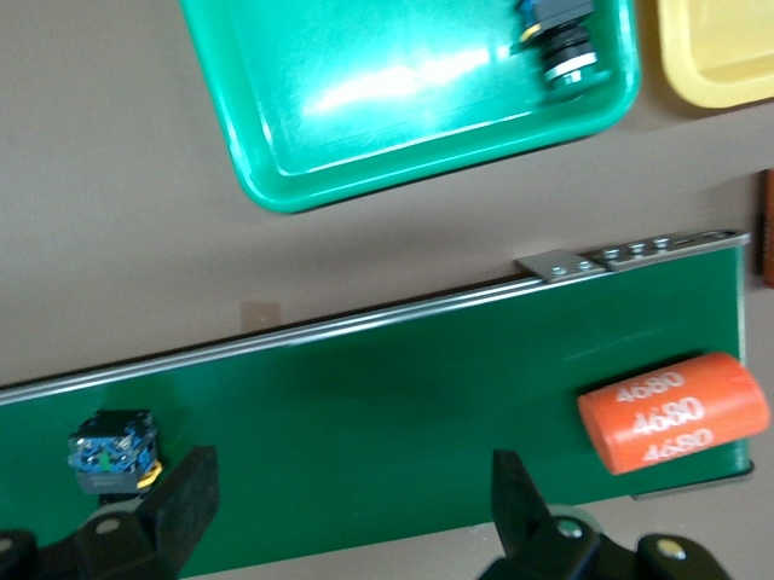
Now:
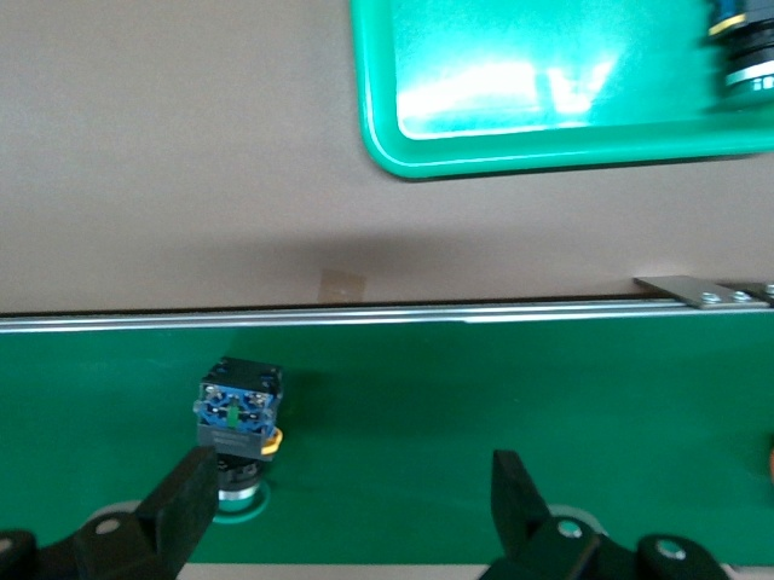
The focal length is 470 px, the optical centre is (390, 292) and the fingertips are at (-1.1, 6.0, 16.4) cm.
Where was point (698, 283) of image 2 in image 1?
[563, 256]
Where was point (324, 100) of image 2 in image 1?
[208, 156]
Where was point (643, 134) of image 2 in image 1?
[486, 136]
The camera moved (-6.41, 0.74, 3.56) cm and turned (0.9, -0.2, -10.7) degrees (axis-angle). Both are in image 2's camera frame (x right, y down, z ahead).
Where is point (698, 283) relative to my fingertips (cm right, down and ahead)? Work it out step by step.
In image 1: (563, 256)
Lens distortion: small
Without the rotation = (563, 256) rotated by (-0.9, 0.2, 10.7) degrees = (568, 296)
Parallax in x = 568 − 698 = -130 px
Pixels from centre = 568 − 390 = 178 px
Depth = (focal length × move right − pixels from centre × move ahead) / parallax = (470 × (-6.41) − 178 × 3.56) / (-130) = (-3012.7 − 633.68) / (-130) = -3646.38 / (-130) = 28.0 cm
Right of the camera ≈ 18.6 cm
Down from the camera ≈ -0.5 cm
Offset = (right, down, depth) − fingertips = (18.6, -0.5, 28.0) − (-1.1, 6.0, 16.4) = (19.7, -6.5, 11.6) cm
Would the fingertips close on that exact spot? no
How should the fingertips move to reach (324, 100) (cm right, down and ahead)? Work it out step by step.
In image 1: (208, 156)
Lens distortion: small
Without the rotation = (208, 156) rotated by (-0.9, 0.2, 10.7) degrees = (238, 133)
Parallax in x = 238 − 324 = -86 px
Pixels from centre = 238 − 390 = -152 px
Depth = (focal length × move right − pixels from centre × move ahead) / parallax = (470 × (-6.41) − (-152) × 3.56) / (-86) = (-3012.7 − (-541.12)) / (-86) = -2471.58 / (-86) = 28.7 cm
Right of the camera = (x − centre x) × depth / focal length = (324 − 390) × 28.7 / 470 = -4.0 cm
Down from the camera = (y − centre y) × depth / focal length = (100 − 292) × 28.7 / 470 = -11.7 cm
Offset = (right, down, depth) − fingertips = (-4.0, -11.7, 28.7) − (-1.1, 6.0, 16.4) = (-2.9, -17.7, 12.3) cm
Would the fingertips close on that exact spot? no
